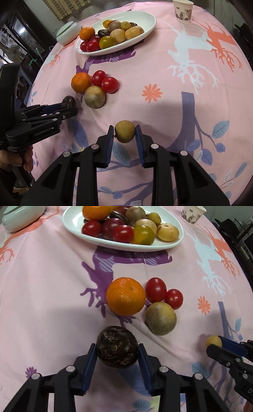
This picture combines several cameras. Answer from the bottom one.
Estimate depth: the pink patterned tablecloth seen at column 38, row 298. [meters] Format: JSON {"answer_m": 0.14}
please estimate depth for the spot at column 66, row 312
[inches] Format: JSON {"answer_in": 5}
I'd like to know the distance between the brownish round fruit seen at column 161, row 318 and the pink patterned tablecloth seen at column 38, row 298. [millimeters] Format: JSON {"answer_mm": 164}
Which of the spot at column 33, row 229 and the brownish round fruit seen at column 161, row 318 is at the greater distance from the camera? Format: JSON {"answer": "spot at column 33, row 229"}
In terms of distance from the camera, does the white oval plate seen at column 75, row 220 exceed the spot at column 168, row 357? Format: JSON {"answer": true}
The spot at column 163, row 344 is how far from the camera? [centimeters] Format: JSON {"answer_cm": 15}
